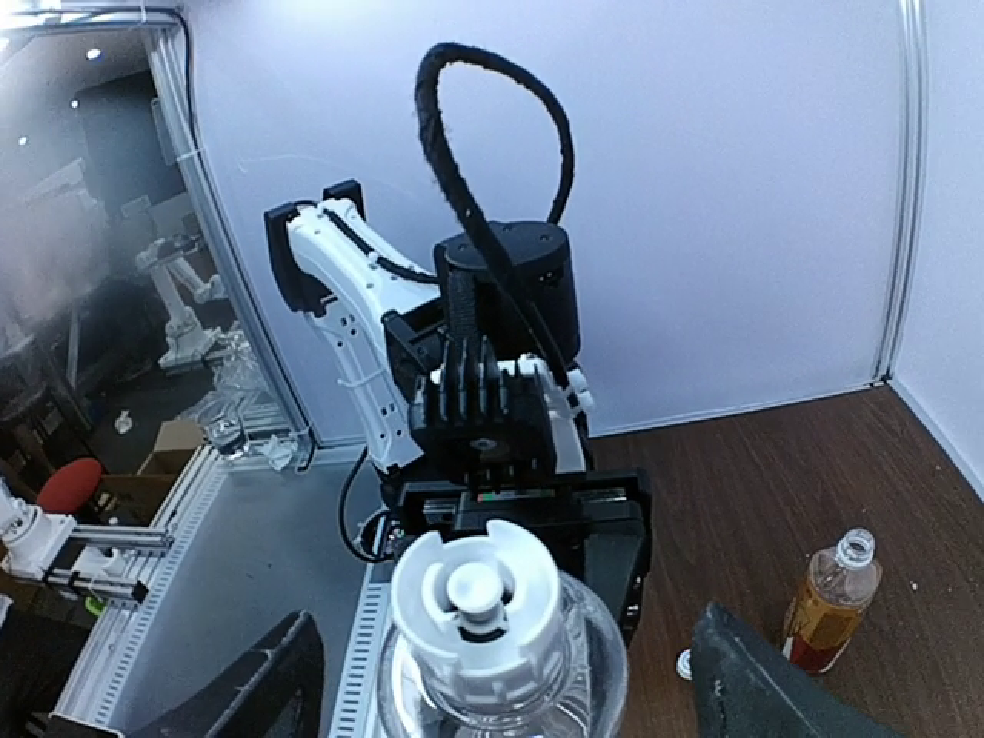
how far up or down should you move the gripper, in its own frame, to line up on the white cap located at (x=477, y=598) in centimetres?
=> 1.7 centimetres up.
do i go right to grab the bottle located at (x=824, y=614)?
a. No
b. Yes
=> b. Yes
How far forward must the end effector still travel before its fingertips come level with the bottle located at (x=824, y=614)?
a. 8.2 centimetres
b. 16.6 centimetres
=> b. 16.6 centimetres
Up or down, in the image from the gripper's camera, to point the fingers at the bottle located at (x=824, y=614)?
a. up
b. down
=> b. down
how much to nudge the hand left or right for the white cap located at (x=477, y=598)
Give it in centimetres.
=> 0.5 centimetres left.
